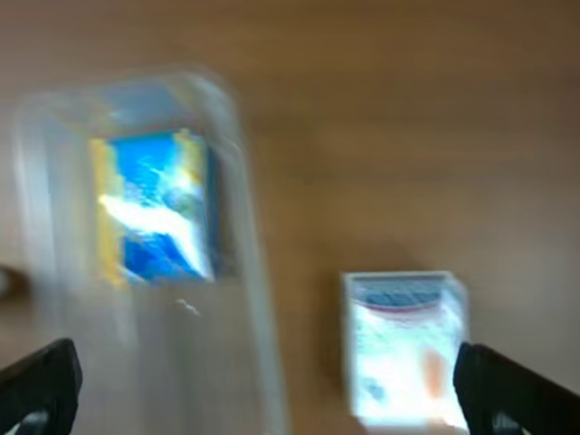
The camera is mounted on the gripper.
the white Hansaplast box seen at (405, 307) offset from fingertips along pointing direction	16.6 cm
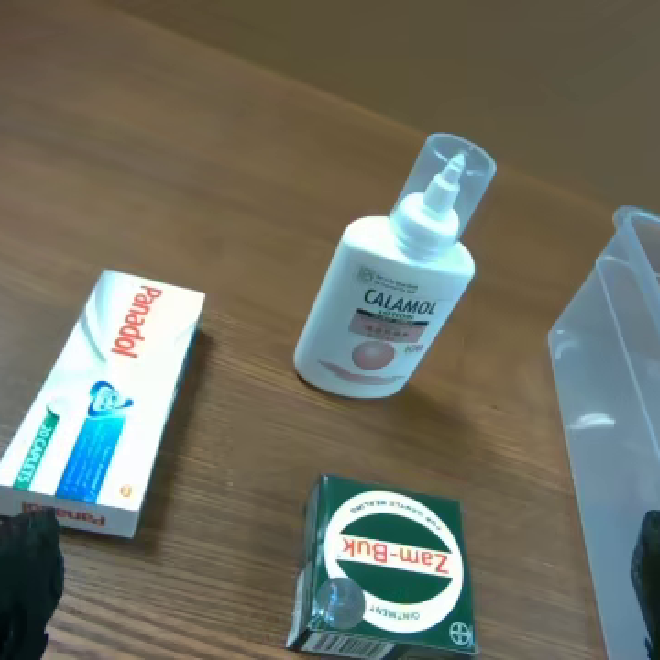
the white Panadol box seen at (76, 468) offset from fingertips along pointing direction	9.9 cm
